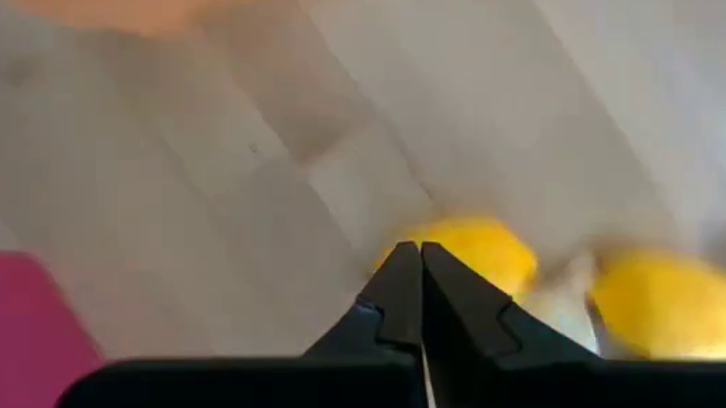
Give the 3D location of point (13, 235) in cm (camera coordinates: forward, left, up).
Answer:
(24.3, 18.3, -1.6)

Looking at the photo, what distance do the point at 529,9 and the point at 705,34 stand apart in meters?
0.087

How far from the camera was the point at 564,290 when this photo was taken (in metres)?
0.224

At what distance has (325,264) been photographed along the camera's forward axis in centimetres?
23.4

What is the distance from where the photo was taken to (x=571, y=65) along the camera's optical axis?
21.3 cm

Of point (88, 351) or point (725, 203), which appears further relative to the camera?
point (88, 351)

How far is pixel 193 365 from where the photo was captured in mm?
36

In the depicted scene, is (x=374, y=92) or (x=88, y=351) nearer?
(x=374, y=92)

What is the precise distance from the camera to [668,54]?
209mm

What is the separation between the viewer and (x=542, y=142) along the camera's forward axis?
21.9cm

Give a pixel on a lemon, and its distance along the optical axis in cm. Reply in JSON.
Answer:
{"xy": [475, 249], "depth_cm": 20.3}

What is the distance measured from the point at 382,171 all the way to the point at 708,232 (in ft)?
0.552

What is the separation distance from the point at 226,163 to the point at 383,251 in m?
0.092

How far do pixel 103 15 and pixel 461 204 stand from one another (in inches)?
7.94

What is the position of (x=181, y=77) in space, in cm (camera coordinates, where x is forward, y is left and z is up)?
(22.6, 9.1, 6.4)

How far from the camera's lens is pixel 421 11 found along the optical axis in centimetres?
21.4

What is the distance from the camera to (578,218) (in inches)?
8.75
